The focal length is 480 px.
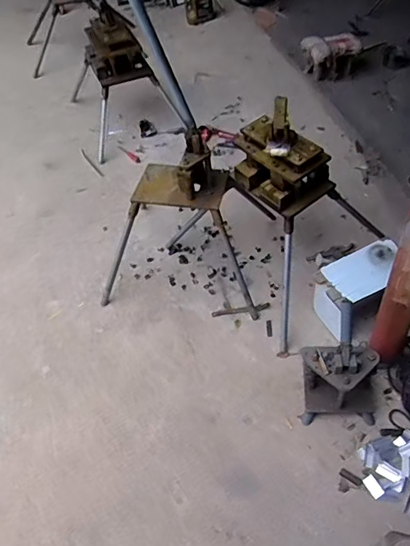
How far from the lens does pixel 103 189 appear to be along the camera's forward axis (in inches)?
93.96

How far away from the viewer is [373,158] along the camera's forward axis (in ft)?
7.52

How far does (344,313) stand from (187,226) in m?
1.02

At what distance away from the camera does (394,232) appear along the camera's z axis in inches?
81.97

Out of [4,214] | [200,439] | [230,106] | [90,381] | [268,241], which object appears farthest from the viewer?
[230,106]

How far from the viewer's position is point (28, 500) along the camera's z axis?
1493 mm

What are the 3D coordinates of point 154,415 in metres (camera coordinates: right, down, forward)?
(-0.159, 0.472, 1.615)

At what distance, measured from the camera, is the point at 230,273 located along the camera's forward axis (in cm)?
194.9

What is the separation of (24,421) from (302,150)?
1276mm

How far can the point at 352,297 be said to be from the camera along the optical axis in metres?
1.54

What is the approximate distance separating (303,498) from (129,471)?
537mm

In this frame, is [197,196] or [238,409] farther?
[197,196]

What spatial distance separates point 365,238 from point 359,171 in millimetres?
434

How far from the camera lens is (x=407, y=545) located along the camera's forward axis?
583 millimetres

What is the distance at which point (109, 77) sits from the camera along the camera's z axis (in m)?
2.50

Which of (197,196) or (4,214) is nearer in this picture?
(197,196)

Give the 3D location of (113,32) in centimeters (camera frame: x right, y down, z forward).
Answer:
(-41.4, -112.5, 234.7)

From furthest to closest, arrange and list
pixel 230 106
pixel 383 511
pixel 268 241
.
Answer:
1. pixel 230 106
2. pixel 268 241
3. pixel 383 511

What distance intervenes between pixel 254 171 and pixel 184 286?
57.3 cm

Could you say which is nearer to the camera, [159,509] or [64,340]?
[159,509]

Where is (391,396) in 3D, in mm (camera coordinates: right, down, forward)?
(626, 412, 1534)

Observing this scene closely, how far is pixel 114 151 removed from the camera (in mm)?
2541

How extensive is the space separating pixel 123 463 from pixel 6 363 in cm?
61.5
